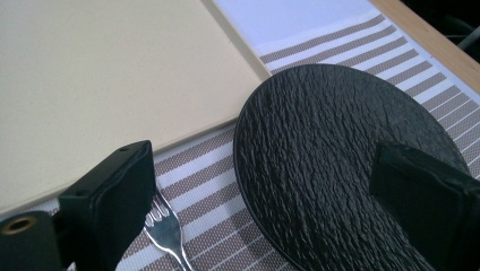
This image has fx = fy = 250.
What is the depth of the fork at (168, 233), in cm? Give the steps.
Physical size ~ 2.1 cm
Edge pixels: (154, 243), (180, 226)
Apparent size = sqrt((180 - 154)**2 + (243 - 226)**2) = 31 px
Distance from the camera = focal length * physical size / apparent size = 250 * 2.1 / 31 = 16.9 cm
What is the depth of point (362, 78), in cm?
25.5
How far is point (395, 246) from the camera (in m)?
0.18
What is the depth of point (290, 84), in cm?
24.0
